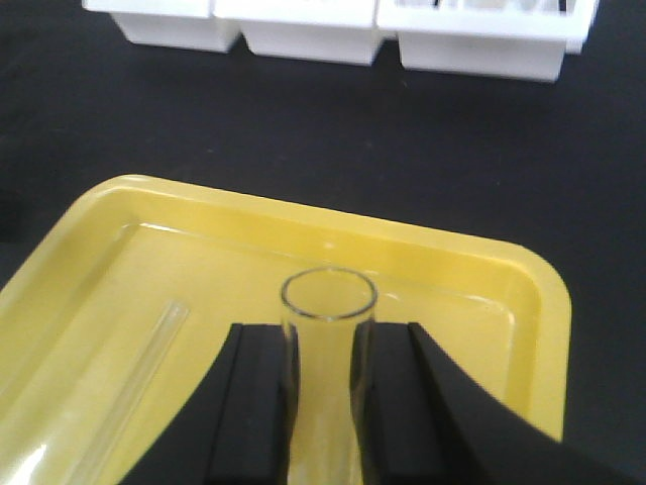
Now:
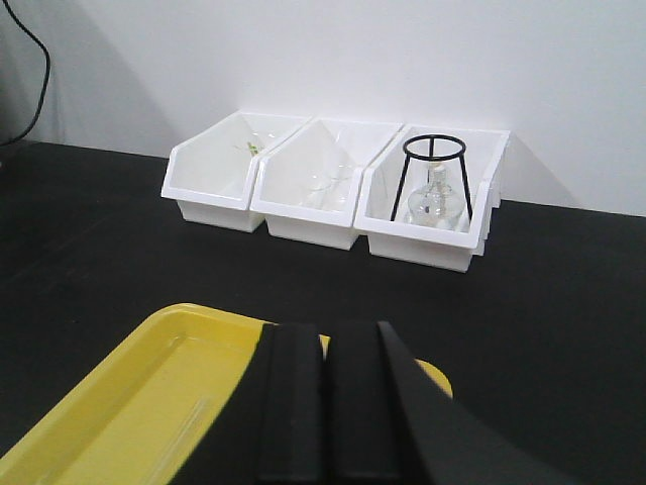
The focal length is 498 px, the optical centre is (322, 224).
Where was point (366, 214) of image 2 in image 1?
[396, 2]
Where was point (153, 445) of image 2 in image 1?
[102, 398]
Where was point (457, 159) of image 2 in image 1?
out of view
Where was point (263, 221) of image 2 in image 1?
[240, 33]
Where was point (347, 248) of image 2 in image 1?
[368, 62]
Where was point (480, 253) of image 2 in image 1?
[578, 48]
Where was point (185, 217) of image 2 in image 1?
[130, 39]
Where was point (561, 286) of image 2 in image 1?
out of view
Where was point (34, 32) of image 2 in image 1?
out of view
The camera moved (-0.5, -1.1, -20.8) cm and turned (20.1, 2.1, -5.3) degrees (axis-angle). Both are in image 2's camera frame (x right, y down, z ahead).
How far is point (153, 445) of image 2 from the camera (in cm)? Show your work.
Match in image 1: (102, 398)
Lens distortion: small
With the camera's turn undone = (102, 398) rotated by (-20.1, -2.1, 5.3) degrees = (1, 609)
Parallax in y = 609 − 445 = 164 px
Pixels from centre = 609 − 224 = 385 px
Depth = (focal length × move down − pixels from centre × move ahead) / parallax = (498 × (-1.1) − 385 × (-20.8)) / 164 = (-547.8 − (-8008)) / 164 = 7460.2 / 164 = 45.5 cm
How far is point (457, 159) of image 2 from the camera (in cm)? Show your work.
Match in image 1: out of view, so can't triangulate
Estimated depth ≈ 65.3 cm
